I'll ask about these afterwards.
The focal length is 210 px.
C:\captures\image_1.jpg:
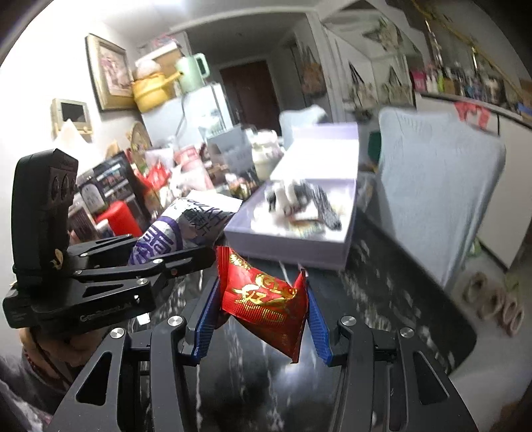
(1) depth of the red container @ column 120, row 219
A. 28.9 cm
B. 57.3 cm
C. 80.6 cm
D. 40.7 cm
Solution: D. 40.7 cm
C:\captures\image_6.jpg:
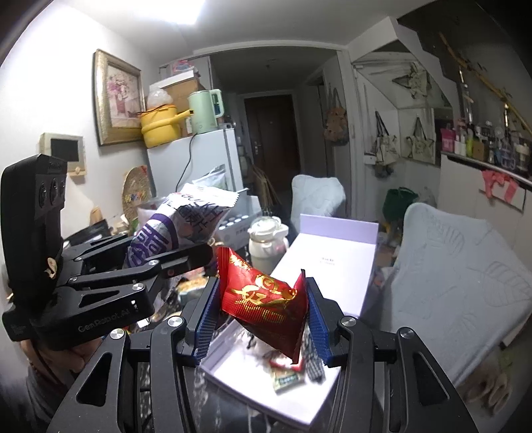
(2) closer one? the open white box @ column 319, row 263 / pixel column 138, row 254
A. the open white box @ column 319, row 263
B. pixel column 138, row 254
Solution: B. pixel column 138, row 254
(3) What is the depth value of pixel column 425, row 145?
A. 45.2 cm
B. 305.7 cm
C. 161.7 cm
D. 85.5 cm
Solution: C. 161.7 cm
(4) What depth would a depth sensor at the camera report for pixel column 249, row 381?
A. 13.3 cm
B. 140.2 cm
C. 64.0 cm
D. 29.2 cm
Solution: D. 29.2 cm
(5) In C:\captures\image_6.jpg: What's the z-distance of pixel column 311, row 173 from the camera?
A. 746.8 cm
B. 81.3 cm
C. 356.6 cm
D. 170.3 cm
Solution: C. 356.6 cm
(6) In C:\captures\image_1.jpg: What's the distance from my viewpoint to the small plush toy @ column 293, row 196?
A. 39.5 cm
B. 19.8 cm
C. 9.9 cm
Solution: A. 39.5 cm
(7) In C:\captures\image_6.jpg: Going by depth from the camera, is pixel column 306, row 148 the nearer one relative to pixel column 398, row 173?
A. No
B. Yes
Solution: A. No
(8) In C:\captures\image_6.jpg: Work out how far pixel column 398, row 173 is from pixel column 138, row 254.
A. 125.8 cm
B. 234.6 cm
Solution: B. 234.6 cm
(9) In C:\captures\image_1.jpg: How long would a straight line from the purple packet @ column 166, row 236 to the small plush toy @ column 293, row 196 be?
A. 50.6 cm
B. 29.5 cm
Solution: B. 29.5 cm
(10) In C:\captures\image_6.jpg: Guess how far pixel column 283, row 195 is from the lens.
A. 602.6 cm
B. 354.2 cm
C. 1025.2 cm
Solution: B. 354.2 cm
